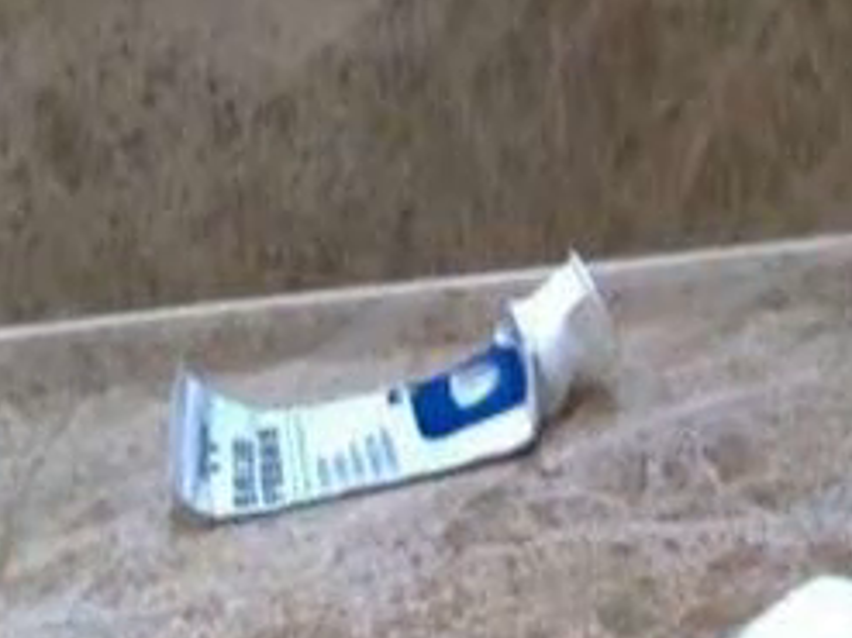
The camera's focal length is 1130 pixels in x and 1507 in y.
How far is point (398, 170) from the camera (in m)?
0.44
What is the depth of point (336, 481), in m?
0.35
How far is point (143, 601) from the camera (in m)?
0.31
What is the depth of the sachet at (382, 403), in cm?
35.8
